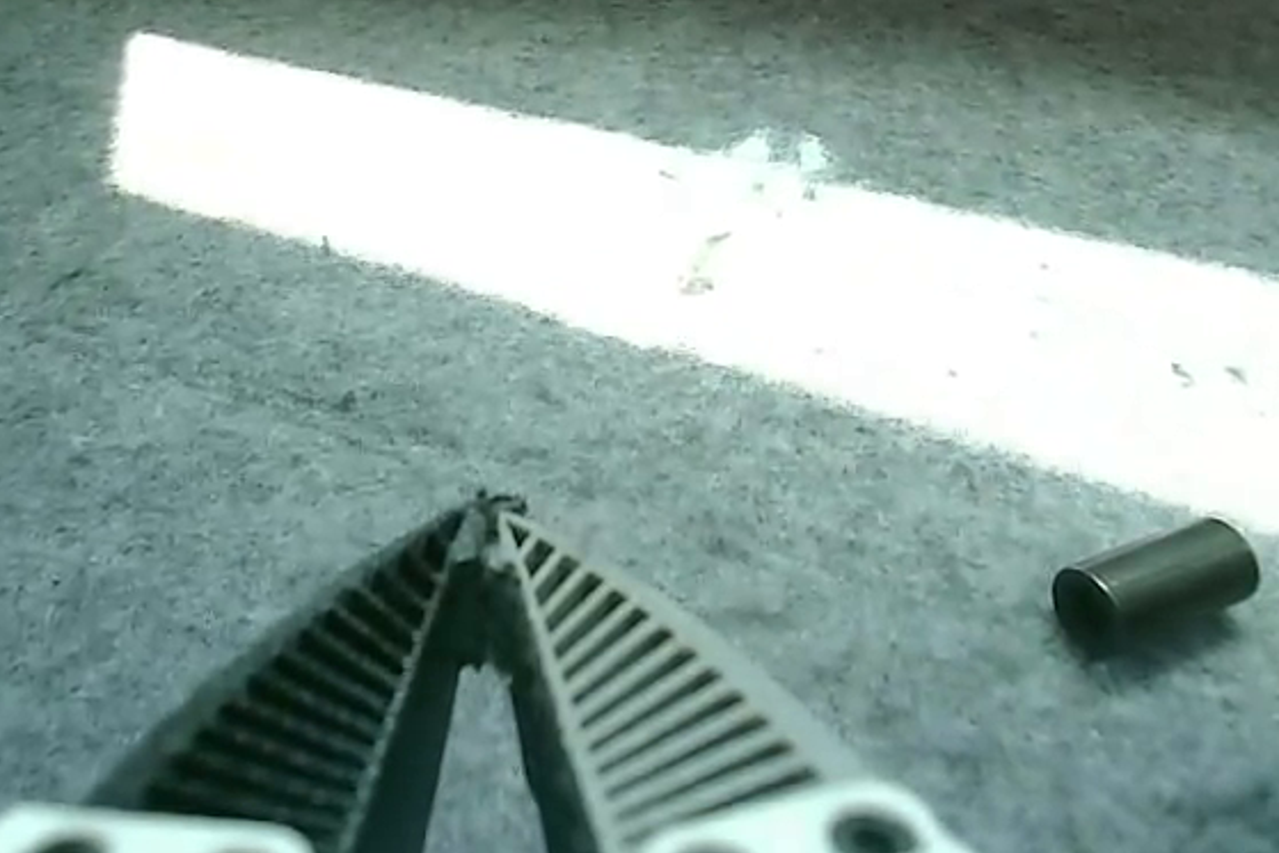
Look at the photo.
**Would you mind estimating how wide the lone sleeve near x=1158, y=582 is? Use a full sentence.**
The lone sleeve near x=1158, y=582 is approximately 1.6 cm in width.

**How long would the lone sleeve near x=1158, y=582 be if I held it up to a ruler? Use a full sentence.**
In the real world, the longest dimension of the lone sleeve near x=1158, y=582 is about 3.9 cm.

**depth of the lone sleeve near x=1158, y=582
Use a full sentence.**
Relative to the camera, the lone sleeve near x=1158, y=582 sits at a depth of 19.9 cm.

